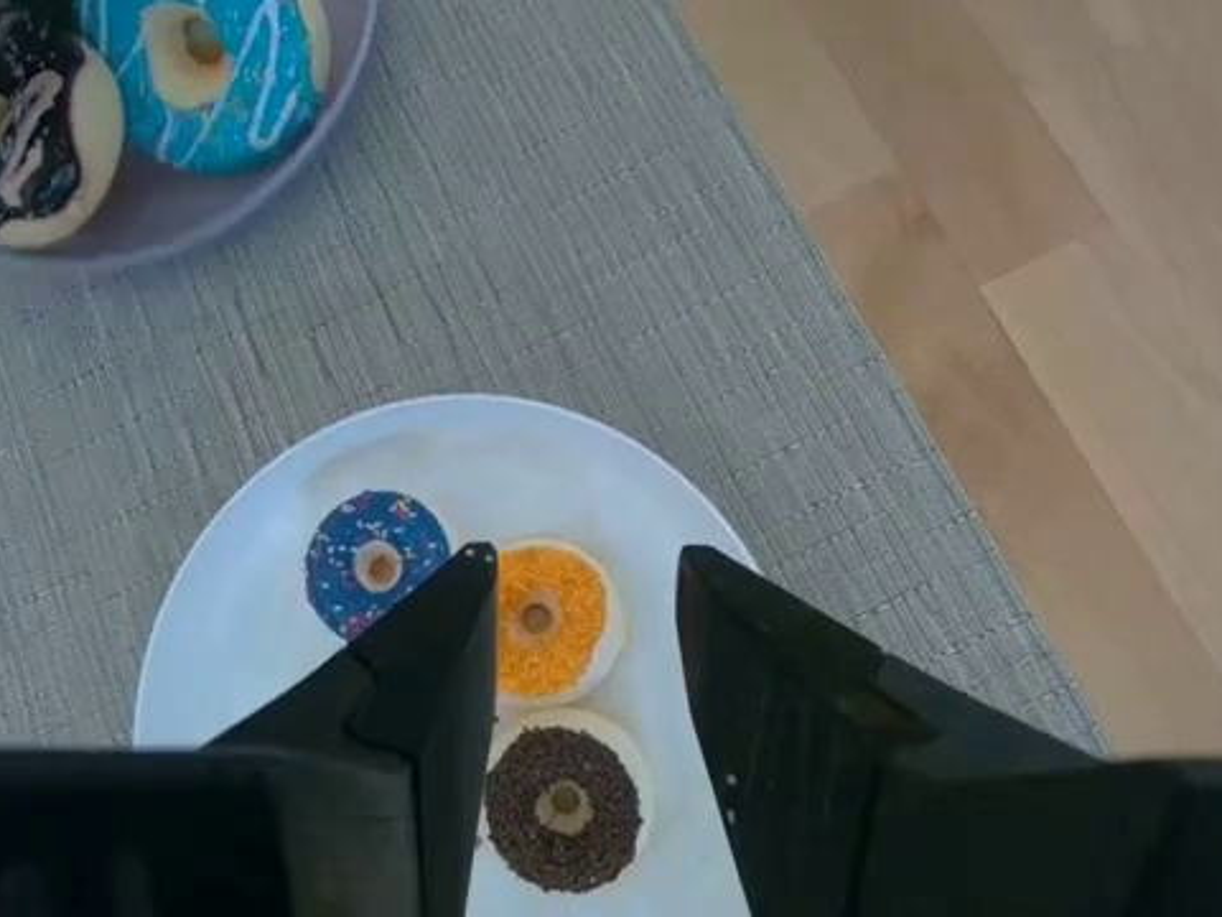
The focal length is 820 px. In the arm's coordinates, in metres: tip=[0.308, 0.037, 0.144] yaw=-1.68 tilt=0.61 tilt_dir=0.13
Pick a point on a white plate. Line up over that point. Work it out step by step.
White plate: pixel (215, 666)
Spot straight below the gripper: (631, 631)
Error right in the image ~ -0.132 m
Error up in the image ~ -0.011 m
Image right, in the arm's axes = (cos(yaw), sin(yaw)) = (cos(-1.68), sin(-1.68)) = (-0.109, -0.994)
Image up, in the arm's axes = (-sin(yaw), cos(yaw)) = (0.994, -0.109)
Move = error right * image right + error up * image up = -0.132 * (-0.109, -0.994) + (-0.011) * (0.994, -0.109) = (0.003, 0.132) m
Target = tip + move = (0.308, 0.037) + (0.003, 0.132) = (0.311, 0.169) m
Distance to move = sqrt(0.003**2 + 0.132**2) = 0.132 m
Lined up already (within 0.02 m)? 0.132 >= 0.02, so no
